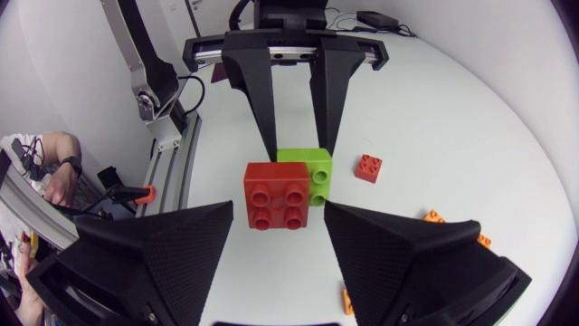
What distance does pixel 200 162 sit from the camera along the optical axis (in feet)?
1.194

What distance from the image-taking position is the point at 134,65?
248mm

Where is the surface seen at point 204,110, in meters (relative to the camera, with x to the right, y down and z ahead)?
(-0.196, -0.105, 0.487)

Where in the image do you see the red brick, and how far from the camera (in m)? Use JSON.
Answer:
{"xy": [275, 196], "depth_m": 0.098}

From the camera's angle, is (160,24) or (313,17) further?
(160,24)

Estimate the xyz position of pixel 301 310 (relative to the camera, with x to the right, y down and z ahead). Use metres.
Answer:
(0.022, 0.175, 0.179)

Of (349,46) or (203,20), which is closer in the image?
(349,46)

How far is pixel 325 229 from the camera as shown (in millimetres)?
243

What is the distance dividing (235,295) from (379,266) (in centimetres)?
21.0

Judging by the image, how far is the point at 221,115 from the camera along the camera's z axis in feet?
1.499

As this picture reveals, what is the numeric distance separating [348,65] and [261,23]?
66mm

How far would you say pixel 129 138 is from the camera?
1.208 m

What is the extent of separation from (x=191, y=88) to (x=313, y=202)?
625mm

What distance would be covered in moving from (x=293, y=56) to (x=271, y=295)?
243 millimetres

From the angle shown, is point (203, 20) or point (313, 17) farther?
point (203, 20)

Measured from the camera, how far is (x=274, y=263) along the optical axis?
224 millimetres

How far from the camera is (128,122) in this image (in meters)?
1.201

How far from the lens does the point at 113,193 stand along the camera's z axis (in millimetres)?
248
